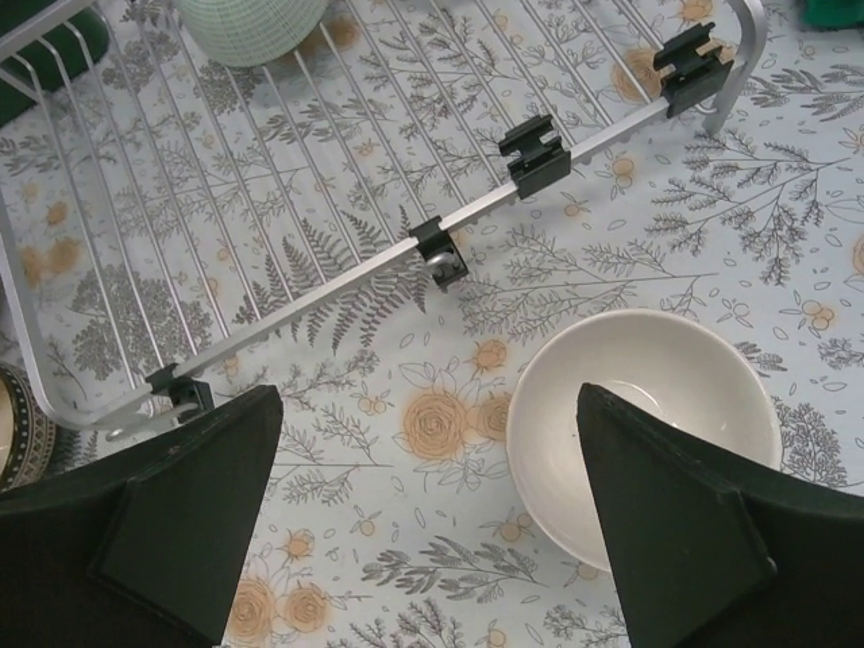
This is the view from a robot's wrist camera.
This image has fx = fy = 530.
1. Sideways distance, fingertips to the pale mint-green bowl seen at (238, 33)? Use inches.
4.9 in to the left
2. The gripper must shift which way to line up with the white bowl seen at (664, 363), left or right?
right
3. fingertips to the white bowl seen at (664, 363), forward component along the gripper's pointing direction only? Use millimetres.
approx. 78 mm
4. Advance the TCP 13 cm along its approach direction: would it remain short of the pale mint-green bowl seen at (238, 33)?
yep
